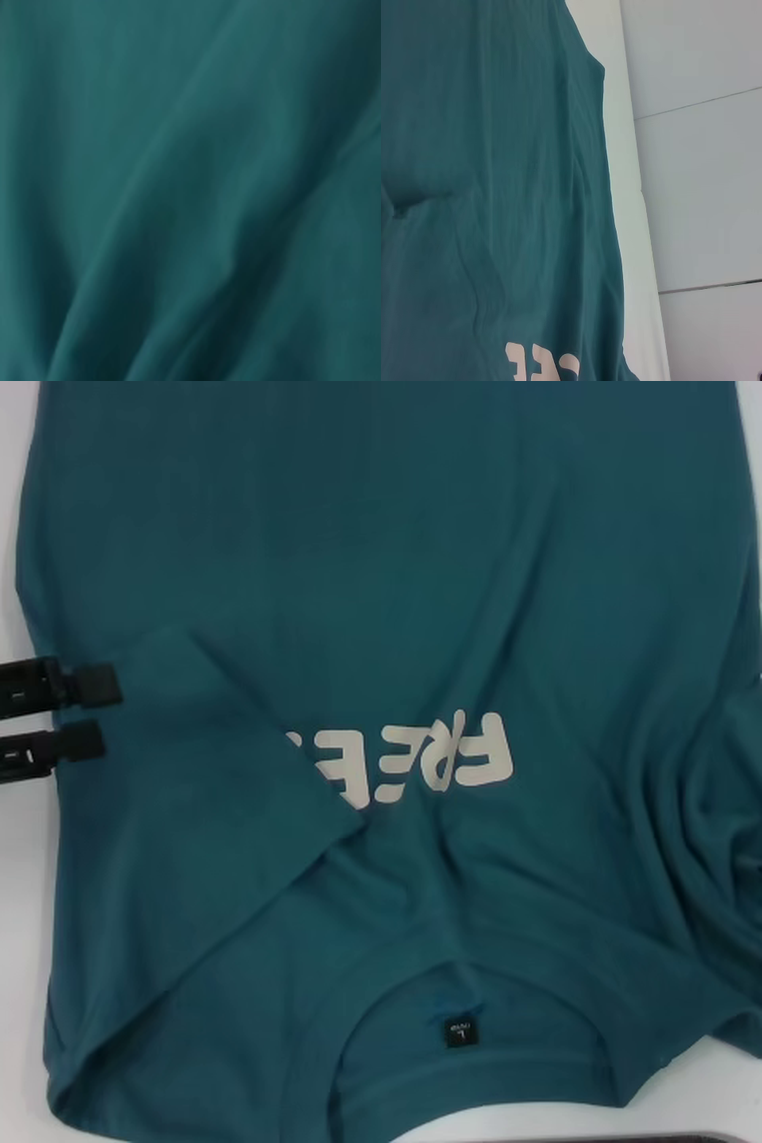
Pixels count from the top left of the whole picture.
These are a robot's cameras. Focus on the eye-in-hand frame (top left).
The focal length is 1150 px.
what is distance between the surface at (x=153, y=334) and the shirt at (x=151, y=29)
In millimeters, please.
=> Measured point to point, the surface at (x=153, y=334) and the shirt at (x=151, y=29) are 76 mm apart.
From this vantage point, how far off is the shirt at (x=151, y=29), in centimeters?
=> The range from the camera to the shirt at (x=151, y=29) is 28.1 cm.
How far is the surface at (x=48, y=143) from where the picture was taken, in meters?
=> The surface at (x=48, y=143) sits 0.295 m from the camera.
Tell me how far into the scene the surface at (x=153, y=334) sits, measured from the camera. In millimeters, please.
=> Seen from the camera, the surface at (x=153, y=334) lies at a depth of 255 mm.
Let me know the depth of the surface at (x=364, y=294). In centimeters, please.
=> The depth of the surface at (x=364, y=294) is 22.9 cm.
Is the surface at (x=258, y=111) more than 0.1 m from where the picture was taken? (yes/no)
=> Yes.
